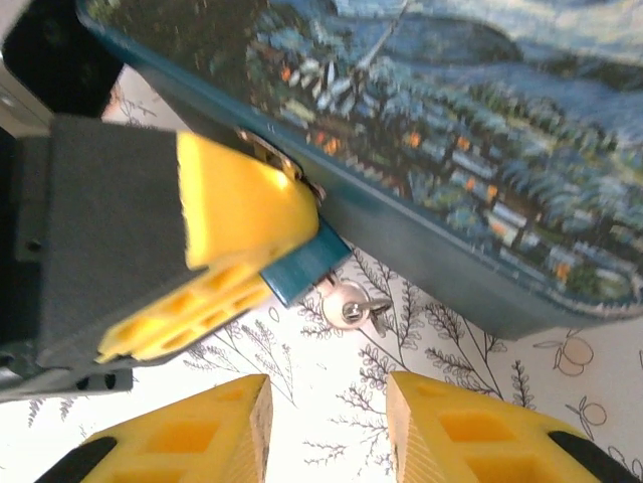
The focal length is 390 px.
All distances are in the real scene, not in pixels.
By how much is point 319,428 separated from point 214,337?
5.9 centimetres

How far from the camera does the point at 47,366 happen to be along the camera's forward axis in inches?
3.18

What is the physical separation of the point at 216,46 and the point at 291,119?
3.2 centimetres

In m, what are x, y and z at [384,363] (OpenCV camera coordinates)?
(0.023, 0.047, 0.151)

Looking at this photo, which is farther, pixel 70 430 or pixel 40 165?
pixel 70 430

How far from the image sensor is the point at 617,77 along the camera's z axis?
82 mm

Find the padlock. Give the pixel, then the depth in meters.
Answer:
[299,274], 0.106 meters

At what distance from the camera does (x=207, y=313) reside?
109mm

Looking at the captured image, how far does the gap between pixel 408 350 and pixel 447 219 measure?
86mm

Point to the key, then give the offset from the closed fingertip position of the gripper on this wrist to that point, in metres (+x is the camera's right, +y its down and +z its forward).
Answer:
(352, 304), offset (0.010, -0.010, 0.065)

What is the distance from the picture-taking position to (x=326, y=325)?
16.0 centimetres

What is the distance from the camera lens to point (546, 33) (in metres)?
0.088

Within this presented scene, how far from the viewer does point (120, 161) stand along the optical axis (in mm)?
92

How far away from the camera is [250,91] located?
0.315 ft

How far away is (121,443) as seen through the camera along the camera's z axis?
6.2cm

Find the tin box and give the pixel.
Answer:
(427, 252)

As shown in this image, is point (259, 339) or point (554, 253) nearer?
point (554, 253)

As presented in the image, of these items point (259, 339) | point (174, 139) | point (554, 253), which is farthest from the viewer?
point (259, 339)

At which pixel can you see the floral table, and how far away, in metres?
[301, 397], 0.156 metres

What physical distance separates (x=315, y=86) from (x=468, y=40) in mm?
37

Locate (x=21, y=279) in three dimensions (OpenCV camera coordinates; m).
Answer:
(-0.069, 0.009, 0.089)
